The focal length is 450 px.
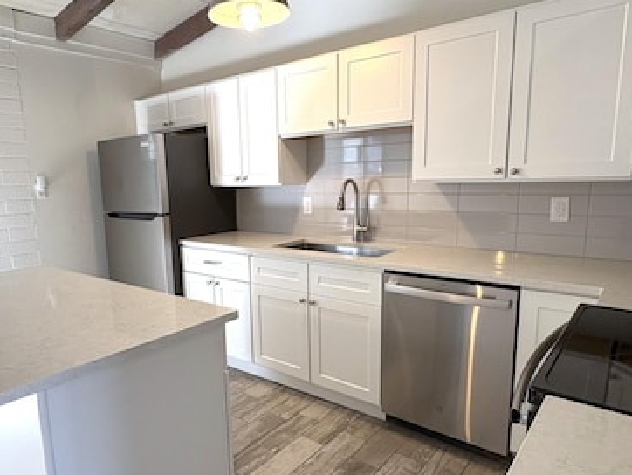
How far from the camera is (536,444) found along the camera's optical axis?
2.68 feet

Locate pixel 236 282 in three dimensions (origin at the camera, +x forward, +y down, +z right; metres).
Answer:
(2.92, 0.30, -0.55)

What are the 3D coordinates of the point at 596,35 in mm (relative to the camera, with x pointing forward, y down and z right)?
(1998, -805, 1104)

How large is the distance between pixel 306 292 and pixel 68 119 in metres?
2.38

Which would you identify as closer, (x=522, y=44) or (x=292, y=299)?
(x=522, y=44)

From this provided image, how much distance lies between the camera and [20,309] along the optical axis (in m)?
1.51

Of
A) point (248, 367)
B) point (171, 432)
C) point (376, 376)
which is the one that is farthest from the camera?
point (248, 367)

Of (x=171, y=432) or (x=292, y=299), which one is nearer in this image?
(x=171, y=432)

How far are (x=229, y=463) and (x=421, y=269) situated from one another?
1.21m

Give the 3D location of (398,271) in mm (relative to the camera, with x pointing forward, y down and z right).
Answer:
(2283, 175, 388)

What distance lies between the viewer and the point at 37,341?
47.4 inches

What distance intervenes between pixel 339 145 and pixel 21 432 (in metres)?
2.44

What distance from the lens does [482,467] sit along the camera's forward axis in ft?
7.08

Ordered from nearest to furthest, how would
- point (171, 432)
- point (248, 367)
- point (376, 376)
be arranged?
1. point (171, 432)
2. point (376, 376)
3. point (248, 367)

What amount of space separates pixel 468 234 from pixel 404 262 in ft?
1.83

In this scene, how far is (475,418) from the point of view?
2.16 metres

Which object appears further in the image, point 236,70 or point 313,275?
point 236,70

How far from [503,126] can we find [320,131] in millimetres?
992

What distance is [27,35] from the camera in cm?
308

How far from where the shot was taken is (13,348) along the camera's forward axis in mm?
1149

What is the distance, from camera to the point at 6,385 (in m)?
0.93

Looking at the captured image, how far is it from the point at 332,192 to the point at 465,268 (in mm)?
1209

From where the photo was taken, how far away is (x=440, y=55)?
234cm
